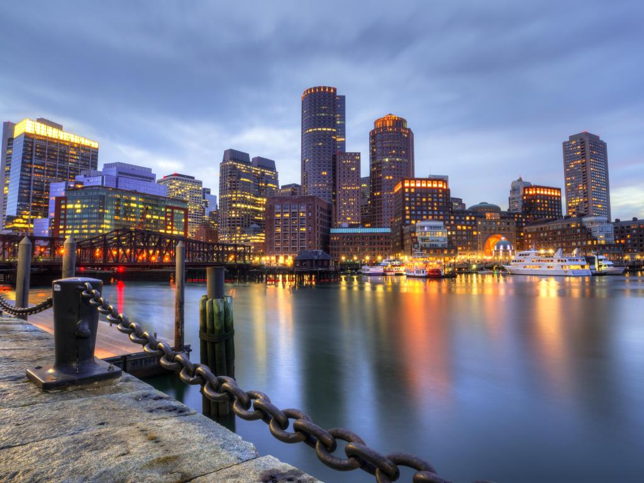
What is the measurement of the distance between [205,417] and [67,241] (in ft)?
32.8

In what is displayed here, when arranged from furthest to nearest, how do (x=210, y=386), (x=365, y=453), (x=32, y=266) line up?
(x=32, y=266) → (x=210, y=386) → (x=365, y=453)

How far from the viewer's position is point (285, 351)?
2134 centimetres

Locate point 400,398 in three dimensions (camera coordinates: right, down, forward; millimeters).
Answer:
(2942, 5895, 13344)

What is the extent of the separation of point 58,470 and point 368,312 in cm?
3777

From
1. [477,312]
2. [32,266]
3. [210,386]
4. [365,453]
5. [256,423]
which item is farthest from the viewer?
[32,266]

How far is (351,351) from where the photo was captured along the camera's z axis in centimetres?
2117

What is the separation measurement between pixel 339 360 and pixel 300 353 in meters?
2.66

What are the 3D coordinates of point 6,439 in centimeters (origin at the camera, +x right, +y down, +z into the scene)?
(-285, 179, 321)

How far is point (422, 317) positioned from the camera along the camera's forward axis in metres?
34.6

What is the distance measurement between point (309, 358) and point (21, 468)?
696 inches

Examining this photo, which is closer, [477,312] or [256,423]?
[256,423]

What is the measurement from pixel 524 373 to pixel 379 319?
1810cm

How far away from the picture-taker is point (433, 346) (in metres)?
22.4

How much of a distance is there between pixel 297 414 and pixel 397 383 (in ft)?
45.1

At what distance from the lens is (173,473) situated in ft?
8.78

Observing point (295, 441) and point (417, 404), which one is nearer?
point (295, 441)

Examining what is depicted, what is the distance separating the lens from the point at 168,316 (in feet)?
117

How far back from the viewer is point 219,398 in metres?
3.35

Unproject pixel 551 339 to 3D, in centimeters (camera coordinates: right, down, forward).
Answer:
(1567, 667, 2422)

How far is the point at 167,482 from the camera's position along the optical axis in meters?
2.58

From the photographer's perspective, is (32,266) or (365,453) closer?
(365,453)

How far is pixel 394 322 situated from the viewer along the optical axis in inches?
1271
